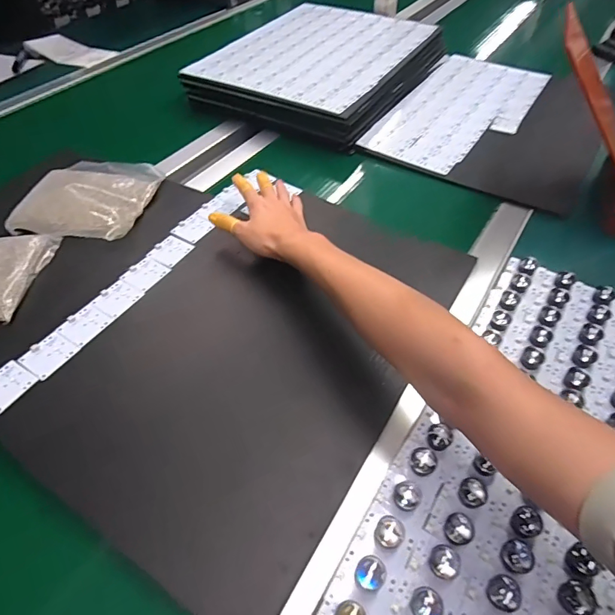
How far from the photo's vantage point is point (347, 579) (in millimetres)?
329

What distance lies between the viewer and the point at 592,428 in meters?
0.268

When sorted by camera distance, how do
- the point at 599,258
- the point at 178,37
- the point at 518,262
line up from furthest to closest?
the point at 178,37, the point at 599,258, the point at 518,262

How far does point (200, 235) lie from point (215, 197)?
85 mm

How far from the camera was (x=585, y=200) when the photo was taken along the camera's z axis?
612mm

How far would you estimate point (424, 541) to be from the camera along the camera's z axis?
342mm

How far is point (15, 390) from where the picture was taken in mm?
428

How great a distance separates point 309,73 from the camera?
2.612 feet

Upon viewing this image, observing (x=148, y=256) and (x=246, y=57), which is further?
(x=246, y=57)

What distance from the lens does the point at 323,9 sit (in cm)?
102.0

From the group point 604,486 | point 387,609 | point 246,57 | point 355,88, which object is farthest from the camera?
point 246,57

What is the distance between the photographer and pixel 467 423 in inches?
11.91

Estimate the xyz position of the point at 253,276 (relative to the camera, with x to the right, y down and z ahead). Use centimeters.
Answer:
(-7.8, -4.5, 60.8)

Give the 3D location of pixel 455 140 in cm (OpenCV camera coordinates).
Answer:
(26.2, -29.6, 74.5)

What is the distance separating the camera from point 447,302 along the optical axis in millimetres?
522

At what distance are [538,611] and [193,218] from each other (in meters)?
0.567

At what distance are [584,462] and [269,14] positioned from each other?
152.9 cm

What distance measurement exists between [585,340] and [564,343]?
2.1 centimetres

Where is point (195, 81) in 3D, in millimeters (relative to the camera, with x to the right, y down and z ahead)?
(-214, -430, 801)

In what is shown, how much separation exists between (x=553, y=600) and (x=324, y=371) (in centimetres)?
36.8

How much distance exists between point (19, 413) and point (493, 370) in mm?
439

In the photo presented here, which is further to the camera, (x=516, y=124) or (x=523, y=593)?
(x=516, y=124)
